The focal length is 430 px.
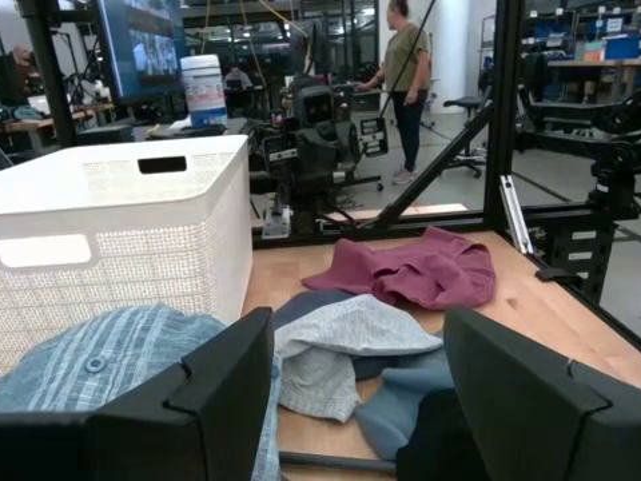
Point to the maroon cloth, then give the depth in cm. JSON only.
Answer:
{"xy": [405, 267], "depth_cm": 61.1}

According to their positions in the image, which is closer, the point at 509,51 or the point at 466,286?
the point at 466,286

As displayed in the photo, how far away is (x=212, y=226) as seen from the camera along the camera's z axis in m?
0.407

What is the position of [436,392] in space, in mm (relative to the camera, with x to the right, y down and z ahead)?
(107, 140, 399)

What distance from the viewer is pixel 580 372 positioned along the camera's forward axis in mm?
70

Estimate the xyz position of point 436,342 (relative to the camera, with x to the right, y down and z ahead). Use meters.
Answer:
(0.122, 0.108, 0.459)

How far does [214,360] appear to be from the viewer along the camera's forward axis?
0.075 meters

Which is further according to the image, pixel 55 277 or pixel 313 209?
pixel 313 209

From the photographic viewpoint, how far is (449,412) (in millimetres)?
370

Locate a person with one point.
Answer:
(403, 67)

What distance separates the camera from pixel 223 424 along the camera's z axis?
68 mm

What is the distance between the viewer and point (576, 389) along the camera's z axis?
64 mm

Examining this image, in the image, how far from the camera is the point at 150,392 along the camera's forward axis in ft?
0.208

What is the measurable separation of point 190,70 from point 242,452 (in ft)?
4.232

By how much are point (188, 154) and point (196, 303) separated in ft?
1.207

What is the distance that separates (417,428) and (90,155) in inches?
24.91

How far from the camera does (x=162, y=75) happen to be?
1.240 metres

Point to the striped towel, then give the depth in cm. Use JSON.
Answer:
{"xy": [114, 354], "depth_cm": 31.9}

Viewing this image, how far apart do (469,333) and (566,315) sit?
21.23 inches

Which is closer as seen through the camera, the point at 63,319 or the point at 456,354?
the point at 456,354
